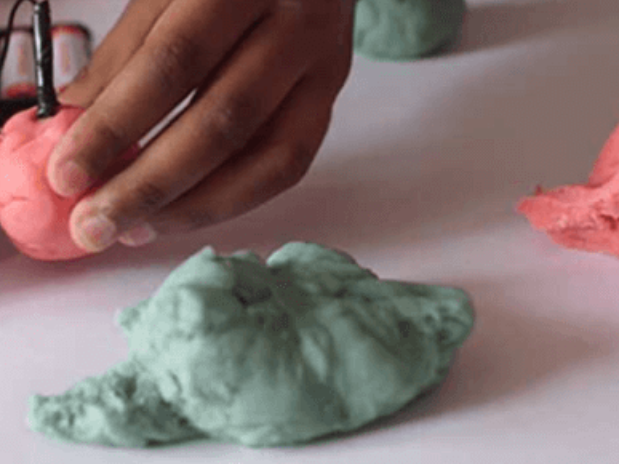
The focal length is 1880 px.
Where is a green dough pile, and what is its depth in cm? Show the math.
Pixel: (264, 354)
Edge pixels: (31, 402), (469, 312)
Span in pixels = sqrt((469 - 31)^2 + (402 - 312)^2) = 447 px
True span: about 13.1 cm
Depth = focal length * true span / span in pixels = 1880 * 13.1 / 447 = 55.1 cm
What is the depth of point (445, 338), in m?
0.563
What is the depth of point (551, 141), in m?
0.673
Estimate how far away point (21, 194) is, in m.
0.599
